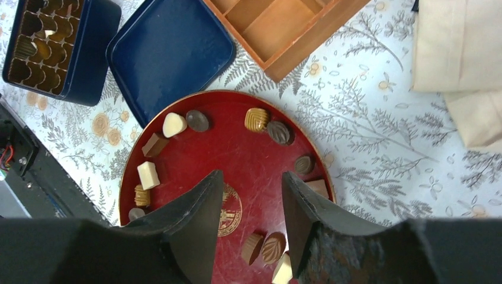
The photo places the plate at (248, 160) at a depth of 12.6 inches.
For the fingers to line up with the plate at (248, 160), the hand should shift 0.2 inches left.
